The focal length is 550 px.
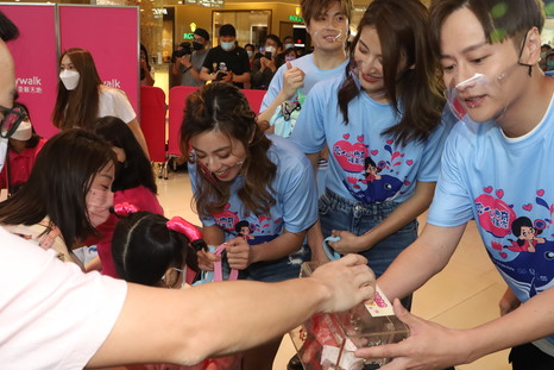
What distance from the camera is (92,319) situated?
2.48ft

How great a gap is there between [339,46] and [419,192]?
1037 mm

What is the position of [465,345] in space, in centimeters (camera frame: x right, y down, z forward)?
(40, 34, 116)

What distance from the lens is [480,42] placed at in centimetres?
121

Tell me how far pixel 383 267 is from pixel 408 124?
0.59 metres

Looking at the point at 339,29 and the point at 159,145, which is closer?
the point at 339,29

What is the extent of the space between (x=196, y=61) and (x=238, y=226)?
6.19m

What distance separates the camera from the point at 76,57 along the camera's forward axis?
12.2 feet

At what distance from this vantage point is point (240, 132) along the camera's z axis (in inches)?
75.8

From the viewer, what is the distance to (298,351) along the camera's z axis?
1354mm

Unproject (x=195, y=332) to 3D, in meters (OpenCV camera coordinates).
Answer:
(-0.12, 0.22, 0.83)

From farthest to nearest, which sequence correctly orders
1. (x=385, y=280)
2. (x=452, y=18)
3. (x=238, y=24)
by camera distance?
(x=238, y=24) > (x=385, y=280) > (x=452, y=18)

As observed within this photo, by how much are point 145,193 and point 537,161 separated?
1.99 metres

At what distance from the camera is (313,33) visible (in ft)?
9.14

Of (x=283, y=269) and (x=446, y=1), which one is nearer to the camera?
(x=446, y=1)

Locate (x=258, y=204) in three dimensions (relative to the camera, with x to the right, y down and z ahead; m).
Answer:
(-0.07, 0.07, 2.00)

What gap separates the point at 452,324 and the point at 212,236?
1.85 m

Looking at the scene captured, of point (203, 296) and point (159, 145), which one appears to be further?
point (159, 145)

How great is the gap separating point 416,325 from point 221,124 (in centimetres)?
102

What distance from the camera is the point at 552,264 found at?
1.32m

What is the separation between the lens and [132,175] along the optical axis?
2807mm

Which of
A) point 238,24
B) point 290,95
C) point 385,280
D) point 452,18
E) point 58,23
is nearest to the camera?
point 452,18

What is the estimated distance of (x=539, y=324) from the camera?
3.81 ft
